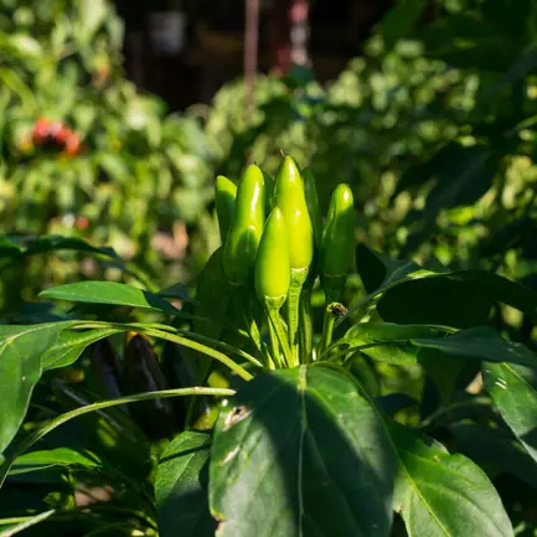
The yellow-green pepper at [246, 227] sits fifty-six centimetres from the camera.
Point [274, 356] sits fifty-eight centimetres from the camera.
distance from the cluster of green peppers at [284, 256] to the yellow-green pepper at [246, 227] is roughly two centimetres
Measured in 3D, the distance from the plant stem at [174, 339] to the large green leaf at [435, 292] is fifteen centimetres.
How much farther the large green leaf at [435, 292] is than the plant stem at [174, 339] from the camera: nine centimetres.
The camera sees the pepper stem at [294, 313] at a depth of fifty-eight centimetres.
